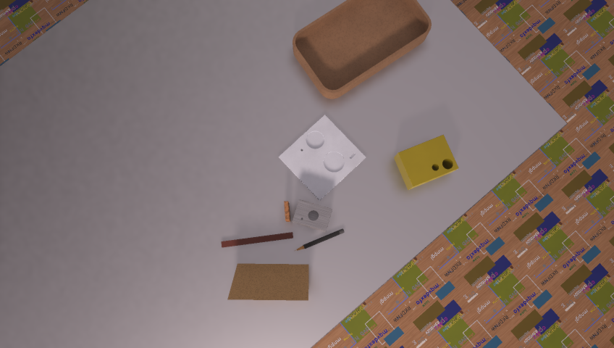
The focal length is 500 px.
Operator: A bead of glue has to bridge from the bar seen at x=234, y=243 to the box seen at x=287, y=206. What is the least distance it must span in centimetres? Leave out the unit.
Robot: 2.2
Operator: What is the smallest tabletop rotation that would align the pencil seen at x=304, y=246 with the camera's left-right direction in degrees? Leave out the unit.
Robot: 22
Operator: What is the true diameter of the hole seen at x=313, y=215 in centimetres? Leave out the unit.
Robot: 2.1
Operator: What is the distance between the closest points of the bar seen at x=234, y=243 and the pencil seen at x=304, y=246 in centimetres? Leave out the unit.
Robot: 2.3
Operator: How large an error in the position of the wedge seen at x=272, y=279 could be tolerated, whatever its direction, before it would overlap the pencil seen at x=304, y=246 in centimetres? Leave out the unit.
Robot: 2.7
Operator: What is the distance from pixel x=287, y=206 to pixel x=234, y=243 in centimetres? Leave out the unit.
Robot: 13.8
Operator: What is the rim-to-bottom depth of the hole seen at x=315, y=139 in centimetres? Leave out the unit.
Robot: 0.6
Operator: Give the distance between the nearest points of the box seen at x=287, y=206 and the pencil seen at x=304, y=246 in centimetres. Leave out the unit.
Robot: 5.5
